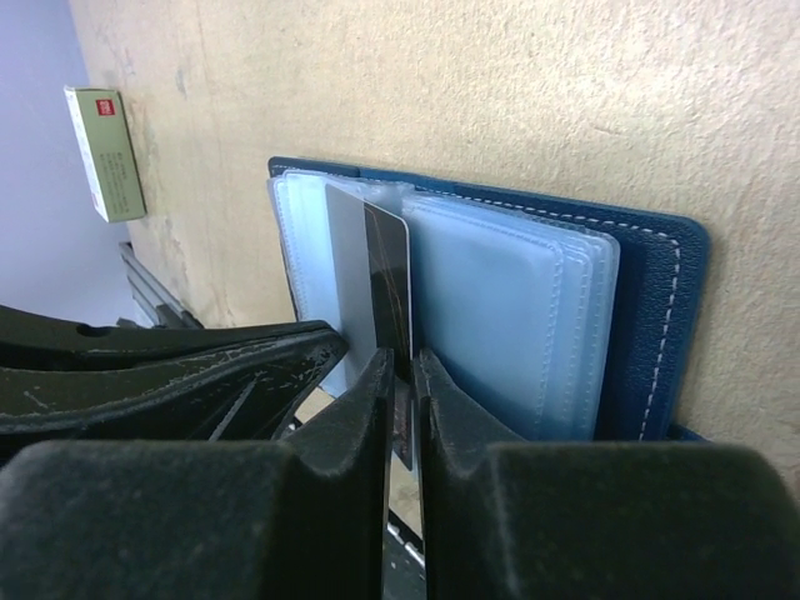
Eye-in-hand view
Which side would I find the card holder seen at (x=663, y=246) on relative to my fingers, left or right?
right
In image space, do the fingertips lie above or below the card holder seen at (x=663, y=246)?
below
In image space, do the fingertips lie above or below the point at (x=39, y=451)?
above
